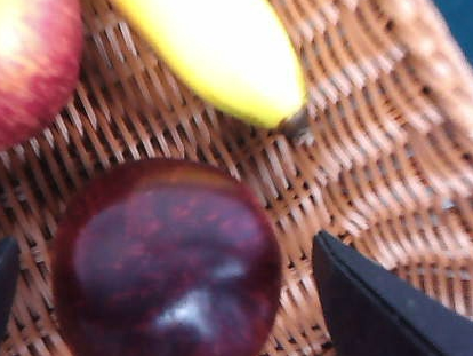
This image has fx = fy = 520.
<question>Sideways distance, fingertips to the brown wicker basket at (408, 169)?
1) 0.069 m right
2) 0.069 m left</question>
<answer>1) 0.069 m right</answer>
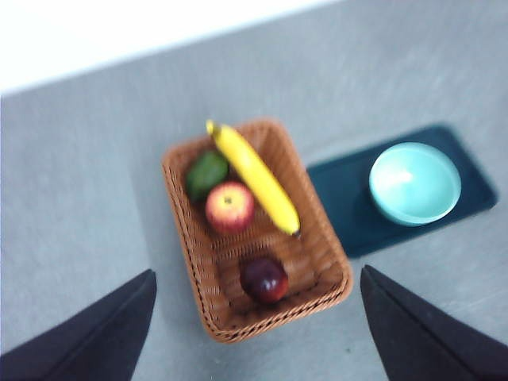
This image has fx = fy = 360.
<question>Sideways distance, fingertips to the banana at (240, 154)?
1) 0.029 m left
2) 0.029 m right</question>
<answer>1) 0.029 m left</answer>
